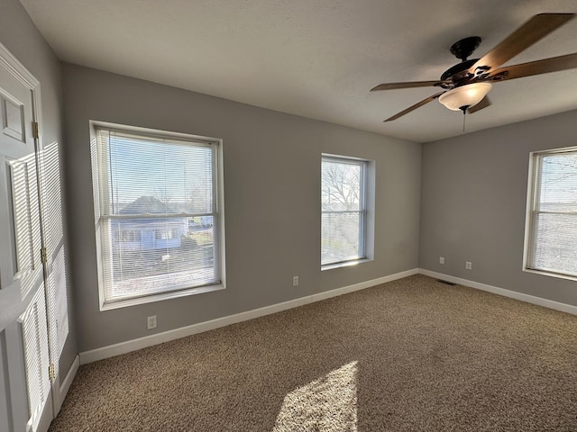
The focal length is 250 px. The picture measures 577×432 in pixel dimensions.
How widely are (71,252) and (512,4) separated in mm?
3392

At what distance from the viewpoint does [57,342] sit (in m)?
1.68

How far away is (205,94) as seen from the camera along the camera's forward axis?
8.28 feet

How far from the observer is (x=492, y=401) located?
1.72 meters

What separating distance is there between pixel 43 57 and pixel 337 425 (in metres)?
3.02

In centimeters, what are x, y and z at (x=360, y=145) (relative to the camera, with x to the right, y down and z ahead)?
(109, -108, 375)

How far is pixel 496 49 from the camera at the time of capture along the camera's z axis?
4.14 feet

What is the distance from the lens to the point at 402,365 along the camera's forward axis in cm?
209

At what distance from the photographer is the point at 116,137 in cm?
223

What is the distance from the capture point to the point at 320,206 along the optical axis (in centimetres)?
338

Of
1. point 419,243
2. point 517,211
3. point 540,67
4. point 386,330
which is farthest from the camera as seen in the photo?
point 419,243

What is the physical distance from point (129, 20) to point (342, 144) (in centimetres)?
270

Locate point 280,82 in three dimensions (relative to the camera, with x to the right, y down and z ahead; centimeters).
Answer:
(-7, -123, 227)

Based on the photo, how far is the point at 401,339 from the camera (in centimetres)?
249

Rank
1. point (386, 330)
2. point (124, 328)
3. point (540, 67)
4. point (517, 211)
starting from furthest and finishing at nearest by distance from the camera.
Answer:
1. point (517, 211)
2. point (386, 330)
3. point (124, 328)
4. point (540, 67)

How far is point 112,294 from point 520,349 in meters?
3.86

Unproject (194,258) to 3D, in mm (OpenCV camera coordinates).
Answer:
(-1020, 463, 2670)

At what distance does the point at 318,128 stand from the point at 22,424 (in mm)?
3494

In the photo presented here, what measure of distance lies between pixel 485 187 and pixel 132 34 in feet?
15.2

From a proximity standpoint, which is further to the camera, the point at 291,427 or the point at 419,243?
the point at 419,243

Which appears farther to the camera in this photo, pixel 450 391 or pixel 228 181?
pixel 228 181

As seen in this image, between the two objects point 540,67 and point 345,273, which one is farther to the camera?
point 345,273

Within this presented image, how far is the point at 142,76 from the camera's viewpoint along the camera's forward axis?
218cm
